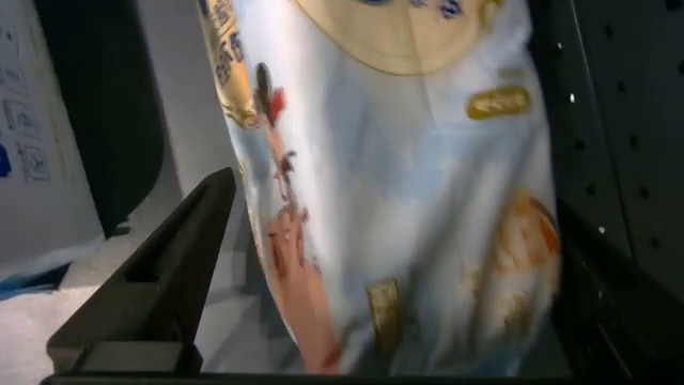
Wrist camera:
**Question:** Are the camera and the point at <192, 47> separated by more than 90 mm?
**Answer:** yes

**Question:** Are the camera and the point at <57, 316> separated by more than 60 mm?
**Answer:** yes

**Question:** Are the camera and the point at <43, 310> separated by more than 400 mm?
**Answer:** no

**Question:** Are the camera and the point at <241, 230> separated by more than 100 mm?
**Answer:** yes

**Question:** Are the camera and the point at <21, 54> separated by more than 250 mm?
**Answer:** no

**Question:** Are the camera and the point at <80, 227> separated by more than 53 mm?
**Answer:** yes

